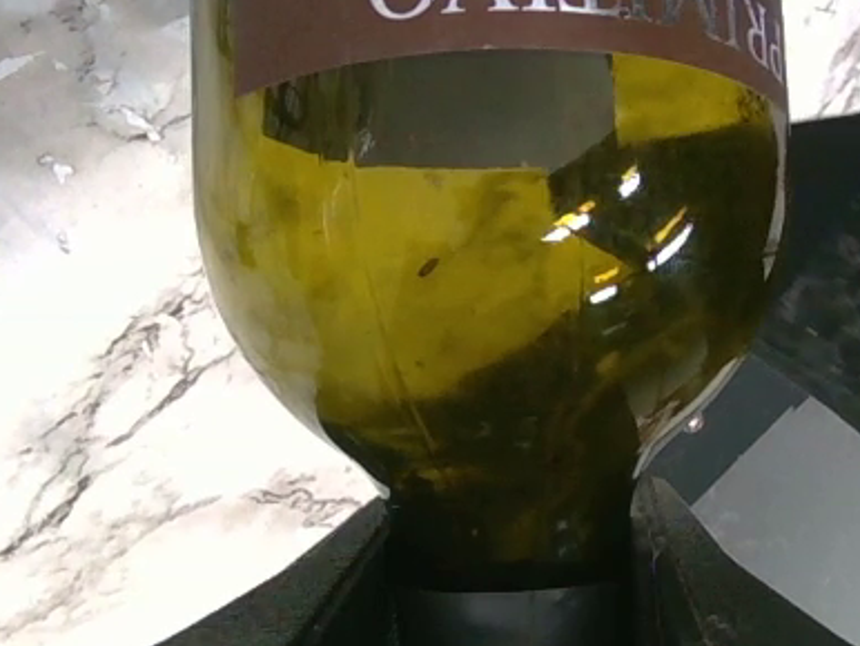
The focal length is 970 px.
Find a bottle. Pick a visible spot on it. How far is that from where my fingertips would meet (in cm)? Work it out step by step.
Where the fingertips would meet: at (521, 496), depth ≈ 14.9 cm
Bottle: at (491, 128), depth ≈ 9.1 cm
Ahead = object depth − fingertip depth = 9.1 − 14.9 = -5.8 cm
Right of the fingertips ≈ 0.0 cm
Down from the fingertips ≈ -4.2 cm
Distance = √(ahead² + right² + down²) = √((-5.8)² + 0.0² + (-4.2)²) = 7.2 cm
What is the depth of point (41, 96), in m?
0.237
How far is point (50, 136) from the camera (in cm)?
24.2
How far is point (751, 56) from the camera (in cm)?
10.3
